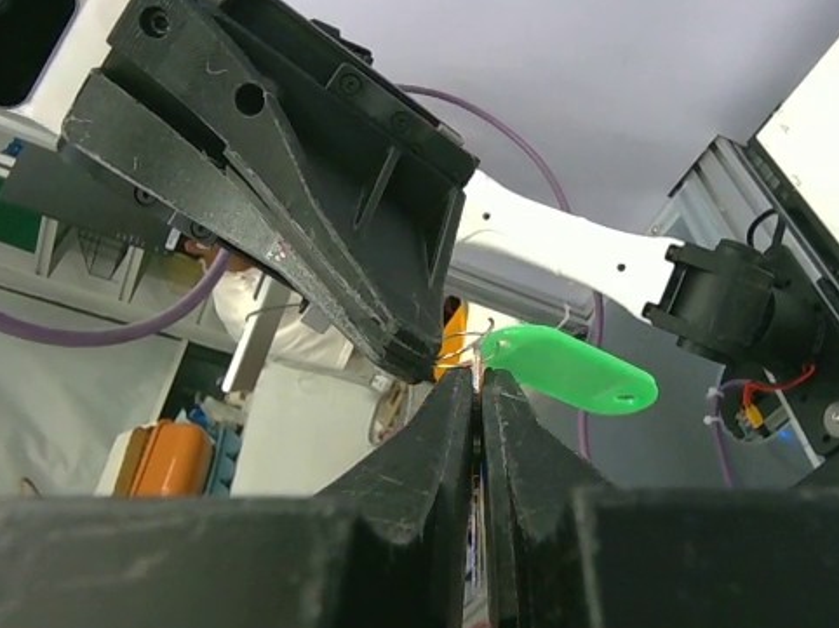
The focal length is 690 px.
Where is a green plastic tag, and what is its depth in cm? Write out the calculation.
Location: (547, 360)
Edge pixels: (557, 397), (582, 341)
Size in pixels = √((582 - 557)² + (397 - 341)²) = 61 px
Actual size ≈ 1.4 cm
Distance from the camera = focal length · actual size / size in pixels = 690 · 1.4 / 61 = 15.8 cm
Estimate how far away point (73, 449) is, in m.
2.555
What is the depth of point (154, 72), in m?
0.171
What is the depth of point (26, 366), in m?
2.688
